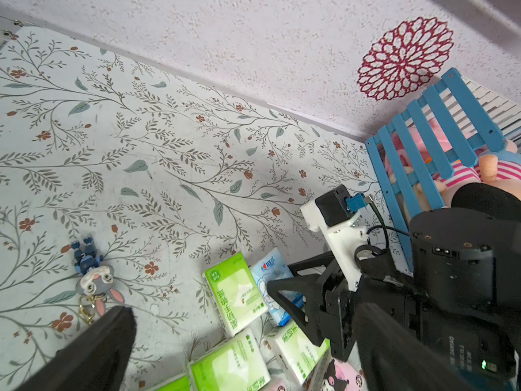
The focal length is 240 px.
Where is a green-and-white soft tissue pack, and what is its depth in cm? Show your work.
Position in the image: (298, 355)
Endpoints: (270, 332), (315, 365)
Span in the image = sqrt((315 - 270)^2 + (365 - 332)^2) = 56 px
Real span ≈ 6.6 cm
Distance = focal length * real span / span in the image = 240 * 6.6 / 56 = 28.3 cm
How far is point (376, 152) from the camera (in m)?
0.59
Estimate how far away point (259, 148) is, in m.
0.47
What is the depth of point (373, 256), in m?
0.23
